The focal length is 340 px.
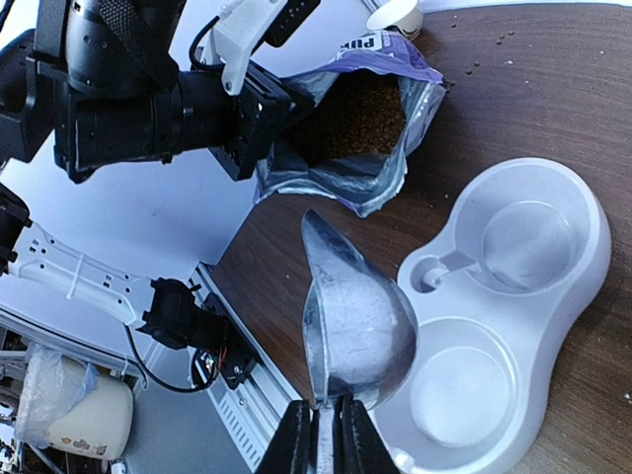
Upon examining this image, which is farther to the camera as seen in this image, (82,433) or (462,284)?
(82,433)

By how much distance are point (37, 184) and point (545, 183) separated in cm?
73.4

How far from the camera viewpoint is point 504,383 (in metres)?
0.232

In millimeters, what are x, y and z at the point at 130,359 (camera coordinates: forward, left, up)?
(634, 426, -281)

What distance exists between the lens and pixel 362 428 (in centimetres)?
7.1

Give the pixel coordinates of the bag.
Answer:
[380, 54]

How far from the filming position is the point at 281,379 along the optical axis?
397 mm

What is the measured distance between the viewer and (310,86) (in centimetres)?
24.8

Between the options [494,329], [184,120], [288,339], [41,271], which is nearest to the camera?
[184,120]

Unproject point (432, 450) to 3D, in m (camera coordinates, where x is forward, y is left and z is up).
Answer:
(0.231, -0.094, -0.181)

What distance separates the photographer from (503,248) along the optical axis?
0.933 ft

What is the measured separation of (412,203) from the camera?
0.394 meters

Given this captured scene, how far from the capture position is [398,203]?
1.339ft

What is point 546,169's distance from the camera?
24.6cm

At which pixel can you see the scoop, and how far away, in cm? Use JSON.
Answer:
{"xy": [360, 320], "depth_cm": 9.5}

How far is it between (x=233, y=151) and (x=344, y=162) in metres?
0.154

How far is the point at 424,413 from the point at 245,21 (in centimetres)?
33.8

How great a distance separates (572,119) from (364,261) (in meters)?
0.347

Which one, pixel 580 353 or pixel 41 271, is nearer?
pixel 580 353

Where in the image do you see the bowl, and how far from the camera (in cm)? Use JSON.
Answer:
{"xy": [509, 316], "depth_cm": 21.7}
